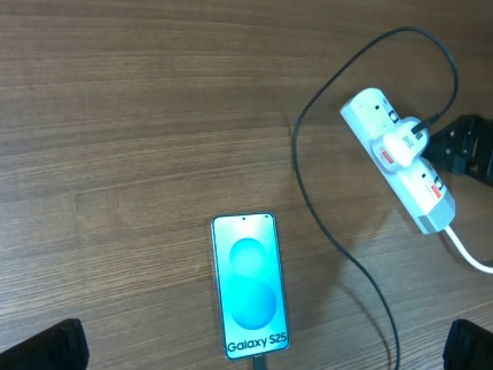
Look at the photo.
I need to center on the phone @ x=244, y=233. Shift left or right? left
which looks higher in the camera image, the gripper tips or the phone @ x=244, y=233 the phone @ x=244, y=233
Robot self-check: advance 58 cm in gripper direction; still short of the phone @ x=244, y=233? nope
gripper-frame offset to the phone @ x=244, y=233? 2.7 cm left, 12.7 cm down and 27.4 cm forward
